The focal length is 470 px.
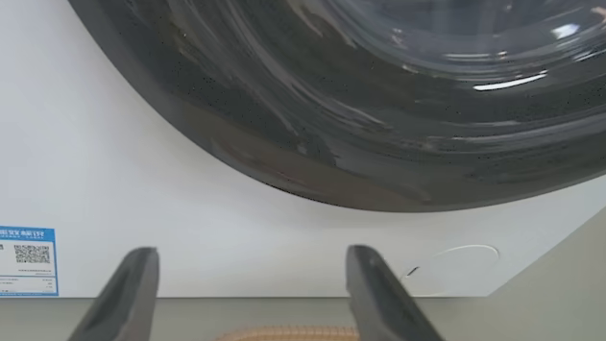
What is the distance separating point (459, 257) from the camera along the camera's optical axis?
1.661ft

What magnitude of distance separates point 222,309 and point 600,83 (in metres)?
0.378

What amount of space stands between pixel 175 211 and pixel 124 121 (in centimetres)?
9.9

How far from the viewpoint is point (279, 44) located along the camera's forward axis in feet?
0.789

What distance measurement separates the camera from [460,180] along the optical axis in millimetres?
333

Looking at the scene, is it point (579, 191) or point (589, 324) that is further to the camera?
point (589, 324)

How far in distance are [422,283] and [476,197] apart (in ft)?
0.700

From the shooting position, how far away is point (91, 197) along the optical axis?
320mm

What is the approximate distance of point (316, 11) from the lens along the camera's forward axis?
9.64 inches

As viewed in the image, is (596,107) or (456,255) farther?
(456,255)

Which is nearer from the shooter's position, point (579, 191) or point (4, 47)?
point (4, 47)

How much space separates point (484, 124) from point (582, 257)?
0.547 metres

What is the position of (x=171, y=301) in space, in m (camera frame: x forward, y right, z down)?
(0.469, -0.138, 0.136)

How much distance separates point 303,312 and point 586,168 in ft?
0.989

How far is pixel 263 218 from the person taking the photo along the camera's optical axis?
15.02 inches

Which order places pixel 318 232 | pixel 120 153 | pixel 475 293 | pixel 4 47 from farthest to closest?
pixel 475 293, pixel 318 232, pixel 120 153, pixel 4 47

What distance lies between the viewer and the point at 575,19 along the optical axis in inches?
12.15

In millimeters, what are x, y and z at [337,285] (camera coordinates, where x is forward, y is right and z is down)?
(502, 35, 124)

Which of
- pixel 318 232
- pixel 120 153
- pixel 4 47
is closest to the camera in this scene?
pixel 4 47

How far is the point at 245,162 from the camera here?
0.283 metres

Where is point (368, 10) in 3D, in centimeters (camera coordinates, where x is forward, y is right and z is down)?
(26.8, 3.5, -8.9)

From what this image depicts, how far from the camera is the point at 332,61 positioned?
26.0 cm

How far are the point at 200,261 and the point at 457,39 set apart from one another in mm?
273
